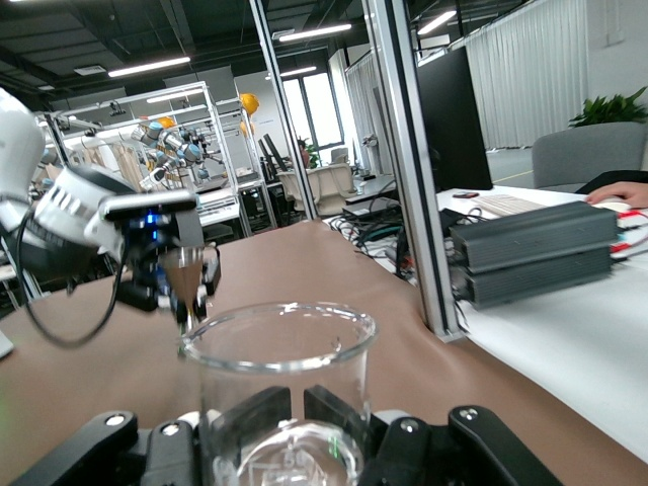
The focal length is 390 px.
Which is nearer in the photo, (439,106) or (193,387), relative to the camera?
(193,387)

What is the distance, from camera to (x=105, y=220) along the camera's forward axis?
0.512 m

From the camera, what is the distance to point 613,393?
0.431 meters

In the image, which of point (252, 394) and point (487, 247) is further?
point (487, 247)

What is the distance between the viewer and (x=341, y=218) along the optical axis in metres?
1.557

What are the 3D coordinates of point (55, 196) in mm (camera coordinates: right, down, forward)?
(-364, -64, 521)

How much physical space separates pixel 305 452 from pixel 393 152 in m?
0.503

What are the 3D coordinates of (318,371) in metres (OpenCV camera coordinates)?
(-0.002, 0.031, 0.096)

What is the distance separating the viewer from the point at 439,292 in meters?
0.594

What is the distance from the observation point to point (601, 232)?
0.647 metres

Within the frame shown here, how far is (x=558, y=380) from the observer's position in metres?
0.470

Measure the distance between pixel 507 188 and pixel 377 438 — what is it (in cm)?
151.8

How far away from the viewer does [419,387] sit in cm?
50.1

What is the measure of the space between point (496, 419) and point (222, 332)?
0.080 m

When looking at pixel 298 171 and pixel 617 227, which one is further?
pixel 298 171

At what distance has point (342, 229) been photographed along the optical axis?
1425 millimetres

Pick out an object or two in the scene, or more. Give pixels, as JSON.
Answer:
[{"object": "clear cup", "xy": [278, 389]}]

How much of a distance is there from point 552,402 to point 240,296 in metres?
0.744
